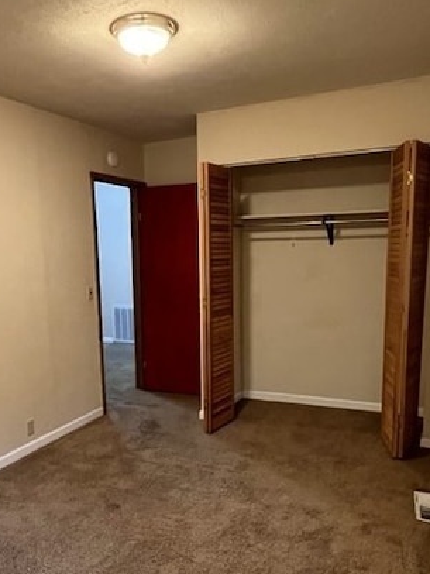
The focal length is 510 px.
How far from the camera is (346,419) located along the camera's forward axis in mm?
4134

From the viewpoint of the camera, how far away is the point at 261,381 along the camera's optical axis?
184 inches

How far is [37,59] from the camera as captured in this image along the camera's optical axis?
2.82 metres

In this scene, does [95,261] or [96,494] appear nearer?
[96,494]

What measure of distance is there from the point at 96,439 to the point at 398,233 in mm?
2617

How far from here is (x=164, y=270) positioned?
4.97m

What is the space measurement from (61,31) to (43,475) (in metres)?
2.53

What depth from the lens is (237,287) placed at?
181 inches

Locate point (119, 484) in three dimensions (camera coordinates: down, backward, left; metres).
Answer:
(1.24, -3.00, 0.60)

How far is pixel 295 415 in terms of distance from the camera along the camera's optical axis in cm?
425

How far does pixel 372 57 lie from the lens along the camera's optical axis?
3.05 m

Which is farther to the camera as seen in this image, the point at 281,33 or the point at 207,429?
the point at 207,429

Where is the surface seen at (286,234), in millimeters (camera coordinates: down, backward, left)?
(-420, -4508, -604)

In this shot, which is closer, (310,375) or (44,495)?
(44,495)

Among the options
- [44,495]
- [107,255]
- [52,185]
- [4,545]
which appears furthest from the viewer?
[107,255]

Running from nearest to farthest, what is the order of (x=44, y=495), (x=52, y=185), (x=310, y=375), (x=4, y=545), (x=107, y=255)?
(x=4, y=545)
(x=44, y=495)
(x=52, y=185)
(x=310, y=375)
(x=107, y=255)

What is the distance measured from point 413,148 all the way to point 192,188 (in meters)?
2.11

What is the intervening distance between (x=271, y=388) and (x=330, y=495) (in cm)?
182

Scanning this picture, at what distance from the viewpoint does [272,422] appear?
4078 mm

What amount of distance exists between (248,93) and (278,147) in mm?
439

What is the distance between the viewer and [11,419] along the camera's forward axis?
3.36m

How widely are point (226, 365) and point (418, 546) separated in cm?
203

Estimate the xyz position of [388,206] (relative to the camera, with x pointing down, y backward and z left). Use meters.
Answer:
(-0.57, -3.97, -1.28)
